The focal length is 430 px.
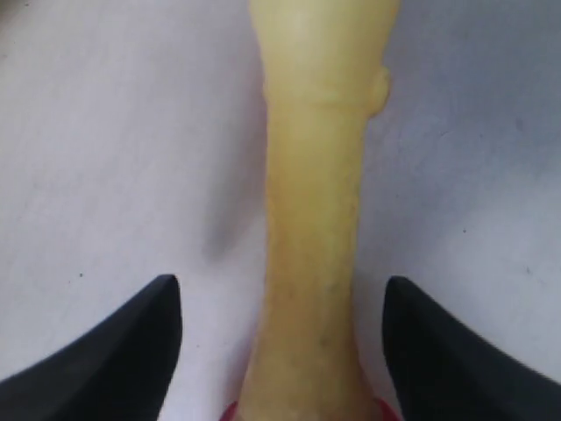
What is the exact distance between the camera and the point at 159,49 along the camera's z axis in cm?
14.2

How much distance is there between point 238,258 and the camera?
0.143 meters

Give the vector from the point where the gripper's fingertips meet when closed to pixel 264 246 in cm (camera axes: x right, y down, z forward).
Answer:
(-0.7, -1.3, 2.4)

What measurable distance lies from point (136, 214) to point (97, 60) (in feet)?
0.169

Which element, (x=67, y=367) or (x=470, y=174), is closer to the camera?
(x=67, y=367)

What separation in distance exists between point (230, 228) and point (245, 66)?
54mm

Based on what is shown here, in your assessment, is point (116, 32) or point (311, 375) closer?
point (311, 375)

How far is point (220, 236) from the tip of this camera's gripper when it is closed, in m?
0.036

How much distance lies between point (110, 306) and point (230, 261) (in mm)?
42

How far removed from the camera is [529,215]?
0.145 m

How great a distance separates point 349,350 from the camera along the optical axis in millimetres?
100

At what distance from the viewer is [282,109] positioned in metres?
0.102

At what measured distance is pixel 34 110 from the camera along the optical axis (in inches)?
5.55

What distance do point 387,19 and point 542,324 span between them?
11.4 centimetres

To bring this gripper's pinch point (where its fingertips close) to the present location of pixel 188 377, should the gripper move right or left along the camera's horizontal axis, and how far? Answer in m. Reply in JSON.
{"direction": "left", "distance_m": 0.032}

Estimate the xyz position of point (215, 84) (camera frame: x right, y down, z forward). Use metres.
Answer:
(-0.021, -0.035, 0.143)

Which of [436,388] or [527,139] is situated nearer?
[436,388]

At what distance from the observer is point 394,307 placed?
0.107 m

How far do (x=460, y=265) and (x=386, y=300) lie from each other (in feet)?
0.143

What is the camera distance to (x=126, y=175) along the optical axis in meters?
0.142

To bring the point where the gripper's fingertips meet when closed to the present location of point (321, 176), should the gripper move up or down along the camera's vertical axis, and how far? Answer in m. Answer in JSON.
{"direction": "up", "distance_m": 0.035}

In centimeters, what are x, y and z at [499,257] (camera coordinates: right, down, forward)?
(7.3, 2.2, 14.5)

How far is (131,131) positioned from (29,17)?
0.160 feet

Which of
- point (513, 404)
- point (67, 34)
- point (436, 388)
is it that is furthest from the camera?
point (67, 34)

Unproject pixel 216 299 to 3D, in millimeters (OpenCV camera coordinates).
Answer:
(-21, 36, 143)

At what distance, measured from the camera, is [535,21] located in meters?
0.144

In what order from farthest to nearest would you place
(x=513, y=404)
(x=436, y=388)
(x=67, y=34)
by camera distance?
(x=67, y=34) → (x=436, y=388) → (x=513, y=404)
